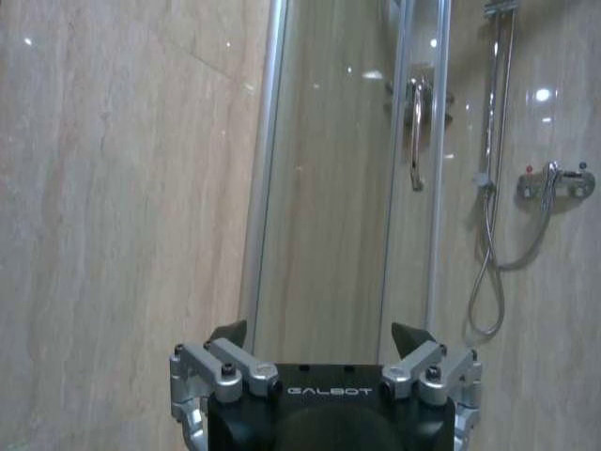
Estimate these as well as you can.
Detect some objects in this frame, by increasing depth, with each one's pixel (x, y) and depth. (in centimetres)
glass shower door: [408, 294], 53.9 cm
chrome door handle: [417, 183], 55.3 cm
glass shower door: [356, 76], 64.6 cm
silver shower hose: [491, 194], 115.3 cm
chrome shower rail: [490, 189], 115.5 cm

